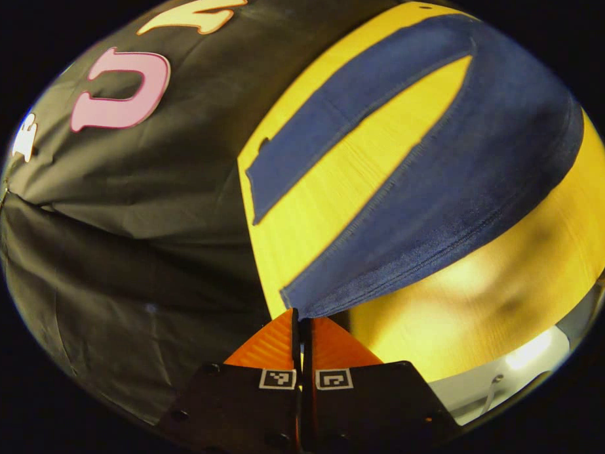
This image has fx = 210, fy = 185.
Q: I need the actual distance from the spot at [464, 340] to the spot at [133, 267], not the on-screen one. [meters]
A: Approx. 0.879 m.
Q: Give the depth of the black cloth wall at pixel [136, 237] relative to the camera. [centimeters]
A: Approx. 64.3 cm.
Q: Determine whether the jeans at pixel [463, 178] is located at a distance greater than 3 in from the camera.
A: Yep.
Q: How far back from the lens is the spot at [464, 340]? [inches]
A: Approx. 5.2 in.
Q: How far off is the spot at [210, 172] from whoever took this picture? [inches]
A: Approx. 24.0 in.
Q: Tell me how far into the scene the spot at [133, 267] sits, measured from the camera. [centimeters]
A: Approx. 55.8 cm.
